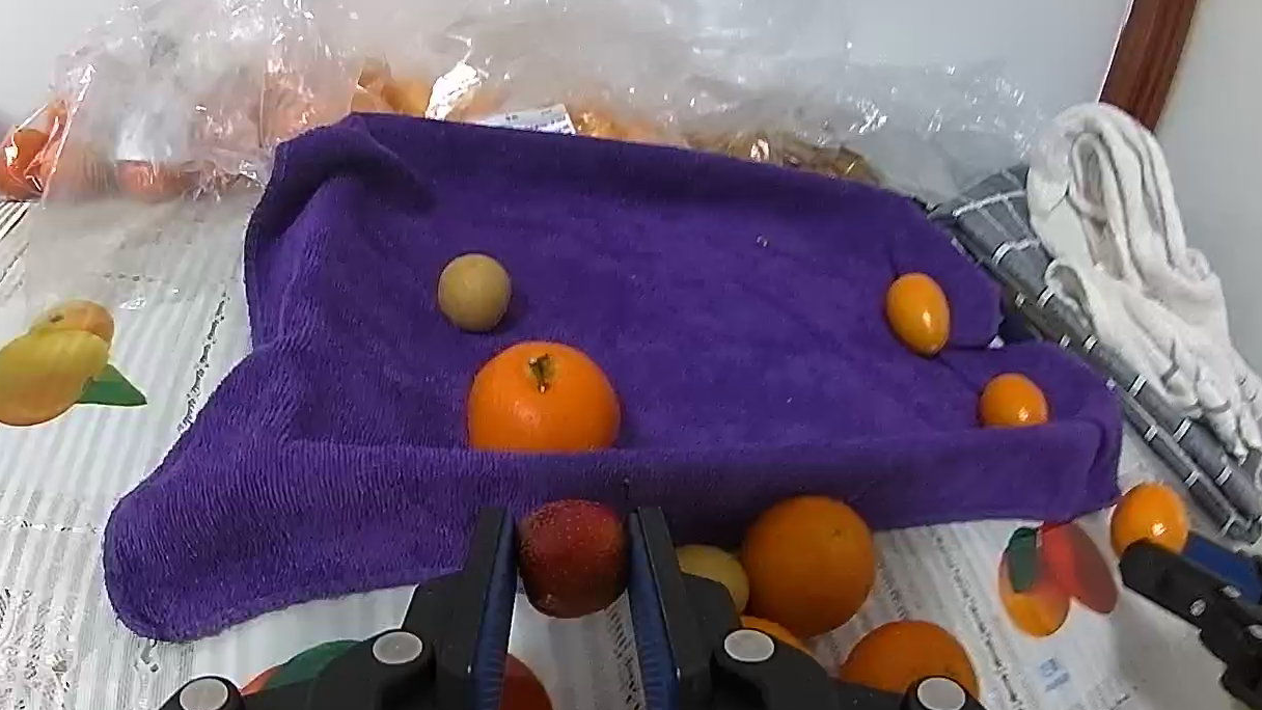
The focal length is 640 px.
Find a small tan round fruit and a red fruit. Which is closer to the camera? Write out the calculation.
Small tan round fruit: pixel (472, 292), depth ≈ 21.5 cm
Red fruit: pixel (570, 544), depth ≈ 10.7 cm
Compare the depths: 10.7 < 21.5
Closer to the camera: red fruit
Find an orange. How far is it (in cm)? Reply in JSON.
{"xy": [806, 553], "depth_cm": 15.0}
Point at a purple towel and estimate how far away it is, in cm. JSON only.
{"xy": [725, 292], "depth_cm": 28.1}
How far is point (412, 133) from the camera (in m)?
0.283
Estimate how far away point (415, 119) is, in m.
0.286
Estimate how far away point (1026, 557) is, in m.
0.192
